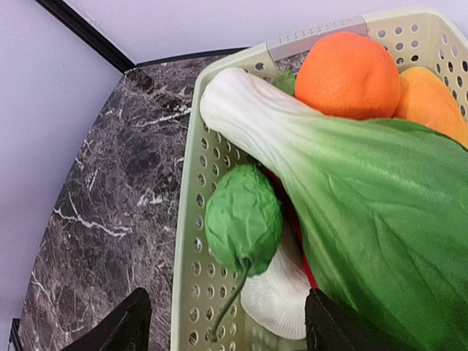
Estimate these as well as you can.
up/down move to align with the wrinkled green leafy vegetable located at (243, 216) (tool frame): up: 2.7 centimetres
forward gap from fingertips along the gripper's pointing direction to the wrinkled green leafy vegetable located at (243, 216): 2.5 centimetres
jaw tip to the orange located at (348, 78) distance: 12.9 centimetres
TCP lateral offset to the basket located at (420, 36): right: 14.9 centimetres
